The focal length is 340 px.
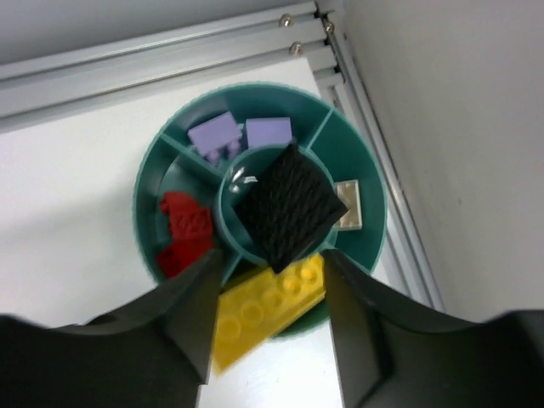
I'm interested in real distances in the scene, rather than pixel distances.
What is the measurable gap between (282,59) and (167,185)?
0.173 m

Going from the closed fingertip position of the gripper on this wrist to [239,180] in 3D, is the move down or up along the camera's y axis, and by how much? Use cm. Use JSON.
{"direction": "up", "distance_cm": 3.7}

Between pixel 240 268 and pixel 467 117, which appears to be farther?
pixel 467 117

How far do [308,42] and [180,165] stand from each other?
190mm

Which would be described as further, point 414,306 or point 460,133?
point 460,133

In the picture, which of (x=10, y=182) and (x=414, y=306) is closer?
(x=414, y=306)

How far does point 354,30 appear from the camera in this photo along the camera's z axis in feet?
1.078

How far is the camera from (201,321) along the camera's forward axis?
104 millimetres

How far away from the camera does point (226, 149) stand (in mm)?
234

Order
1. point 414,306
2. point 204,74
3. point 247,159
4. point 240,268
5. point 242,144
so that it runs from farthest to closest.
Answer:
point 204,74, point 242,144, point 240,268, point 247,159, point 414,306

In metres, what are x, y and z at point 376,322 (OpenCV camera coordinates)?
(0.022, 0.025, 0.074)

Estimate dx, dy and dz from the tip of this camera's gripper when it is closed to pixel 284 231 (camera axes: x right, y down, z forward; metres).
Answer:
(0.006, -0.010, 0.023)

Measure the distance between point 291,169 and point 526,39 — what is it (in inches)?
6.22

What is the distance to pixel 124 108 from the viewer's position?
26.8 cm

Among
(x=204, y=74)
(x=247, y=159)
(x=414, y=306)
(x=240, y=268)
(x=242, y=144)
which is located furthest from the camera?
(x=204, y=74)

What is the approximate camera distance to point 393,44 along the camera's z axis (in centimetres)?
28.7

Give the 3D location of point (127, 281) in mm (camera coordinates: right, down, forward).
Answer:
(-117, 57, 257)

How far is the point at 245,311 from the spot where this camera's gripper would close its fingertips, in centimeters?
4.5

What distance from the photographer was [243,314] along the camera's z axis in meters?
0.175

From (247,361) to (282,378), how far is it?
0.034m

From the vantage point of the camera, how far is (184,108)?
0.189m

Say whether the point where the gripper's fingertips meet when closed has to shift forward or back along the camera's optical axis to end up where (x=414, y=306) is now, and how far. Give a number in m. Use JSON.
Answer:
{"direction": "back", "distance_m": 0.067}

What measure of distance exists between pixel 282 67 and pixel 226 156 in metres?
0.117

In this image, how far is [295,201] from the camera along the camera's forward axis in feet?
0.569

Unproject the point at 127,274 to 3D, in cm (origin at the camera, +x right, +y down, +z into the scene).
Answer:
(-11.7, 5.2, 25.8)

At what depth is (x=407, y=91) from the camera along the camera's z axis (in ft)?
0.958

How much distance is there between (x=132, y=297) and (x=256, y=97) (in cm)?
17.6
